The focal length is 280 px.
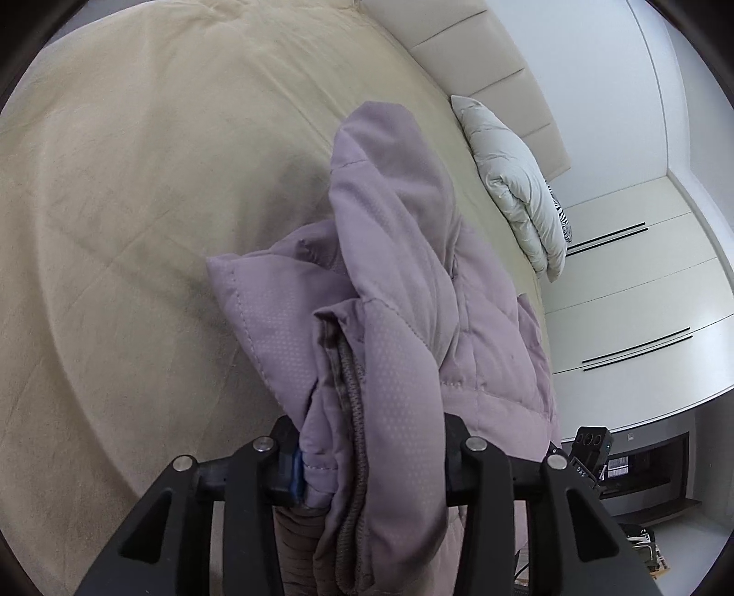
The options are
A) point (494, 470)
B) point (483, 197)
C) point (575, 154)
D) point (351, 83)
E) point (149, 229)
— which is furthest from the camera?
point (575, 154)

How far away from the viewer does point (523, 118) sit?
123.8 cm

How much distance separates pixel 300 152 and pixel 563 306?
88.65 inches

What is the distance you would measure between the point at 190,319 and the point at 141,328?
0.022m

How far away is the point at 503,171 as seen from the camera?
855 mm

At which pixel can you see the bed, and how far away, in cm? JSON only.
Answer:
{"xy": [138, 206], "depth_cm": 8.2}

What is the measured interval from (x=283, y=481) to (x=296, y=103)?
0.254m

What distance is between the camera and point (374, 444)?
72mm

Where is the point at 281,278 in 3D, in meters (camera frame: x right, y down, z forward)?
(-0.033, -0.015, 0.104)

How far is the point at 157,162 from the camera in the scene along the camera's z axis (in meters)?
0.090

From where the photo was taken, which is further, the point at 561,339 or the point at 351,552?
the point at 561,339

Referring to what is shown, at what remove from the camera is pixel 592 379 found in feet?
4.787

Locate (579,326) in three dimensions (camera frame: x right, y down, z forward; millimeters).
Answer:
(1565, 72, 1645)

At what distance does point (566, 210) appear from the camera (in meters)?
1.952

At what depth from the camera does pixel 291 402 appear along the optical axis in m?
0.087

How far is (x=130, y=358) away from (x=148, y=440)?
1.17 inches

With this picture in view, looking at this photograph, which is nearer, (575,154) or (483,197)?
(483,197)

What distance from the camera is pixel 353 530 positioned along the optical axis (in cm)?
7.2
